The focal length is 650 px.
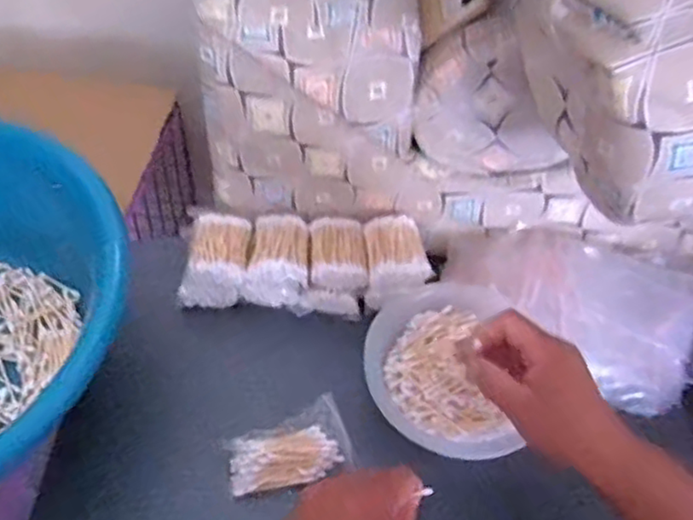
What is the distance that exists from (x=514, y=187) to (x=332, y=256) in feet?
0.65

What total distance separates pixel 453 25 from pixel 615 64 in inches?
8.20

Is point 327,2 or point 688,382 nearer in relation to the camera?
point 327,2

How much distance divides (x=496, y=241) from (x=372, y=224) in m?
0.14

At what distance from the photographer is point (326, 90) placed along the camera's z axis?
1.781 feet

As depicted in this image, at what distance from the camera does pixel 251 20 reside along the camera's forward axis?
509mm

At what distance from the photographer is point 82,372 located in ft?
1.70

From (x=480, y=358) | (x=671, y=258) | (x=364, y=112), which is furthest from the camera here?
(x=671, y=258)

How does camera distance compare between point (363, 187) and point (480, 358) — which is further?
point (363, 187)

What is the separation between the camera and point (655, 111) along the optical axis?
1.326 ft

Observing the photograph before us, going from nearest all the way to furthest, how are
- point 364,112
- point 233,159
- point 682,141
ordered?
point 682,141 < point 364,112 < point 233,159

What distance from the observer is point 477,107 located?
57.7 centimetres

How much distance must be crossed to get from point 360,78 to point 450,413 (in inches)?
11.63

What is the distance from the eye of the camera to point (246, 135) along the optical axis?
600mm

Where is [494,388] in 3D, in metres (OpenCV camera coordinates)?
(0.107, 0.093, 0.480)

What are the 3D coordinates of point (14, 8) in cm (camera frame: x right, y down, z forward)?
(-41.8, -31.7, 80.2)

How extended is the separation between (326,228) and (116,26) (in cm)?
41.1

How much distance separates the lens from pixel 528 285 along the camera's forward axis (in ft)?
2.20

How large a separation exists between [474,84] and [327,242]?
0.21 m

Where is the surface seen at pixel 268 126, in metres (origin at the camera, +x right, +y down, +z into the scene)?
(-0.072, -0.121, 0.588)

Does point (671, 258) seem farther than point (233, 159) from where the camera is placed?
Yes

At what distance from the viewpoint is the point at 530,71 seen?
519 mm

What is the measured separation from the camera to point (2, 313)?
0.62m
